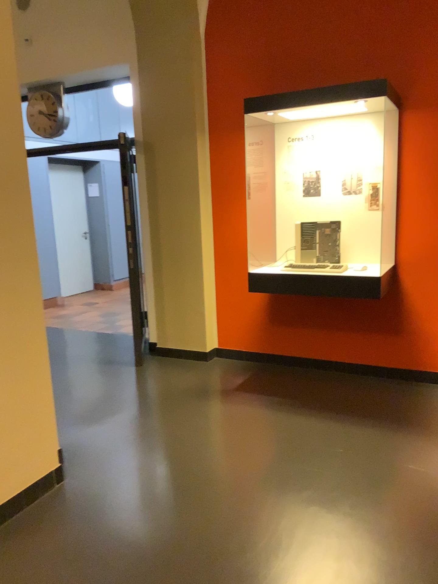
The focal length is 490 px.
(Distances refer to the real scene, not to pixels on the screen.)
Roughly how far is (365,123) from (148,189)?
6.24ft

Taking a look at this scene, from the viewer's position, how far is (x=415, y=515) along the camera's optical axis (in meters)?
2.15

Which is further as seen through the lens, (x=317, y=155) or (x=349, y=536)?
(x=317, y=155)

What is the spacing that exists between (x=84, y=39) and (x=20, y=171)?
2.74 m

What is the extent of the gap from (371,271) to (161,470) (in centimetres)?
182

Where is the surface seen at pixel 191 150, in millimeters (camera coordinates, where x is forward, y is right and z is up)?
(4047, -220, 1123)

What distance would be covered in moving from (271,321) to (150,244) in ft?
4.27

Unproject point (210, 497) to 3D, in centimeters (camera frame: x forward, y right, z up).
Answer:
(233, -4, -102)

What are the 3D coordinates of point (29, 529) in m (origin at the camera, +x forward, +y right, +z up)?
(2.15, -0.83, -1.08)

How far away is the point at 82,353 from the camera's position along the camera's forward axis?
4.66 meters

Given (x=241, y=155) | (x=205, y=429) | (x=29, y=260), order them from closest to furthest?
1. (x=29, y=260)
2. (x=205, y=429)
3. (x=241, y=155)

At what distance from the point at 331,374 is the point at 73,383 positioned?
2061mm

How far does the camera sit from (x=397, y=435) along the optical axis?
2.84m

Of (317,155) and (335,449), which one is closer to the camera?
(335,449)

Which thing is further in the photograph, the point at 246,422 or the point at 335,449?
the point at 246,422

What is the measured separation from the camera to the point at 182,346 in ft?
14.6

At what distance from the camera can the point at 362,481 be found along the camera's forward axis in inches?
94.6

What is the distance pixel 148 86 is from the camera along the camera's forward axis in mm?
4160

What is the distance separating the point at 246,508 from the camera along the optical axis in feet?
7.34

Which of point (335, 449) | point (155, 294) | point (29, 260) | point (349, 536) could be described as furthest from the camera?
point (155, 294)

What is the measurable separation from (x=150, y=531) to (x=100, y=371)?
2.18 metres

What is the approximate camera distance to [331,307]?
390cm

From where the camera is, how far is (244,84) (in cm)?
389
